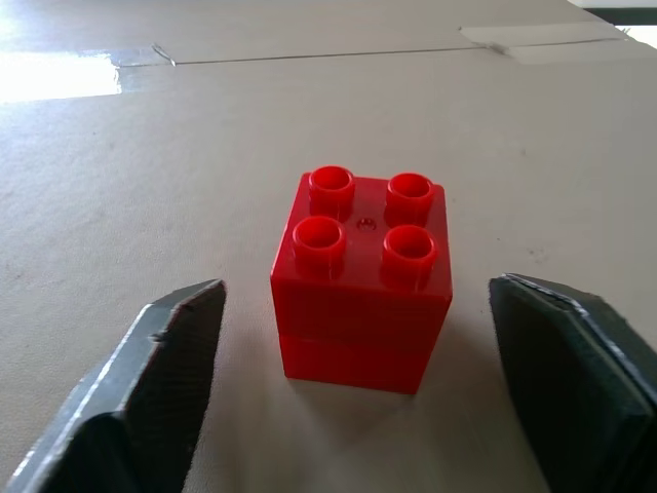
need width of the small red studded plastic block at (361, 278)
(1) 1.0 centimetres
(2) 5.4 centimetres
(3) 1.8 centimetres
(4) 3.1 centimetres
(4)

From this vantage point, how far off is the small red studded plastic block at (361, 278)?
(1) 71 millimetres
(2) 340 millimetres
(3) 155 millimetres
(1)

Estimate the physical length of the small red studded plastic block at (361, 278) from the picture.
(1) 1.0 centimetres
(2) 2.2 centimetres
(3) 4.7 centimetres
(3)

